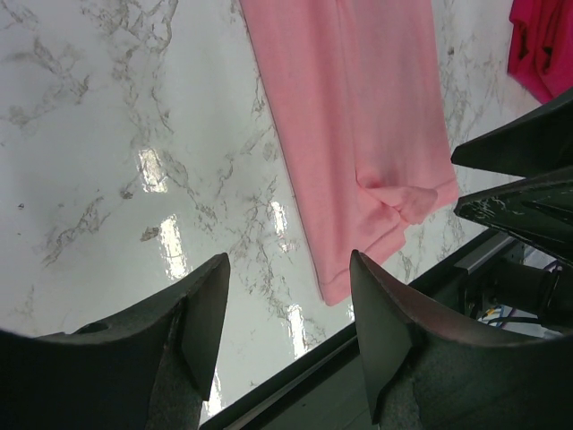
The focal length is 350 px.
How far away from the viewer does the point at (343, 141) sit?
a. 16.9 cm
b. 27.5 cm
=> b
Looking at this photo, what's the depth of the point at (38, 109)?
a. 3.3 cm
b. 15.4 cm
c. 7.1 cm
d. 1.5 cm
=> b
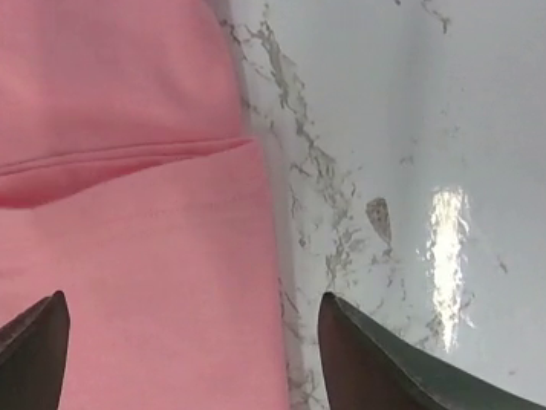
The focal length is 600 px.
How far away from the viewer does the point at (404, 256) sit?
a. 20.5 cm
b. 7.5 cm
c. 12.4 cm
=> a
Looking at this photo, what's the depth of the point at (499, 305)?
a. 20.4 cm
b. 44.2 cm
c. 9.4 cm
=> a
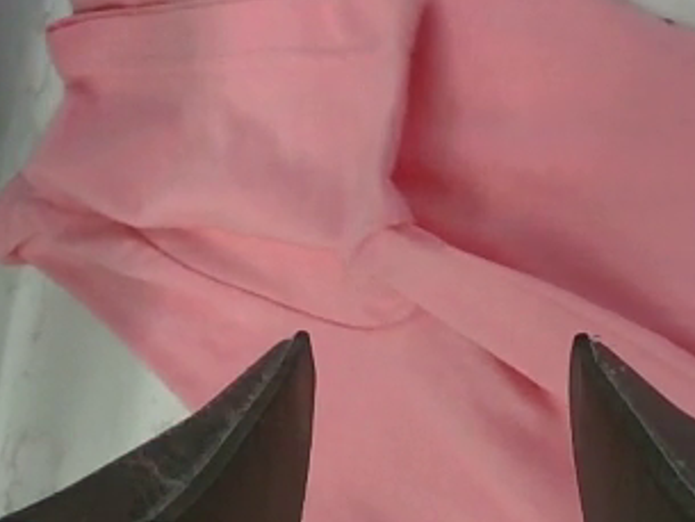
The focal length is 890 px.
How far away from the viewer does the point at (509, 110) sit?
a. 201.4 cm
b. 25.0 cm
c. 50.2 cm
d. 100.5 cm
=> b
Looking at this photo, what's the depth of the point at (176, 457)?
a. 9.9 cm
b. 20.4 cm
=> a
